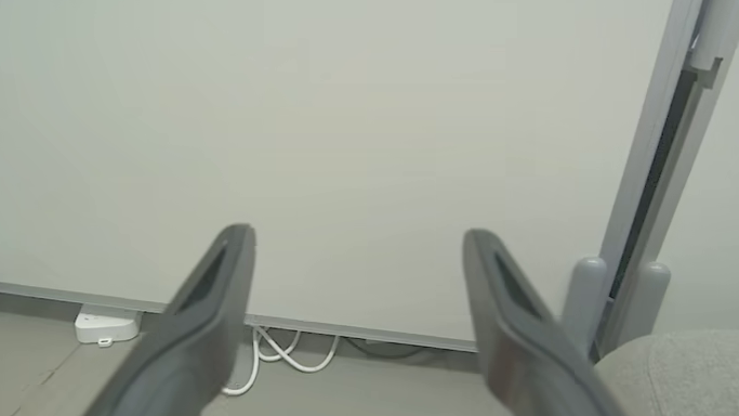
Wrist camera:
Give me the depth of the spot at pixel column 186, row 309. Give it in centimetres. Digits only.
9
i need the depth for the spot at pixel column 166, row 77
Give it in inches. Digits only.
25
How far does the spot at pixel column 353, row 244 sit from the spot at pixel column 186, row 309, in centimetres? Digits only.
63
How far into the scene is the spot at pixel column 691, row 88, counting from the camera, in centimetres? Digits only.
58
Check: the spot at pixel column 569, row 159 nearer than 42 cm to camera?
No
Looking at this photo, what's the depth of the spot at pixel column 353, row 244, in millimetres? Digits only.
716
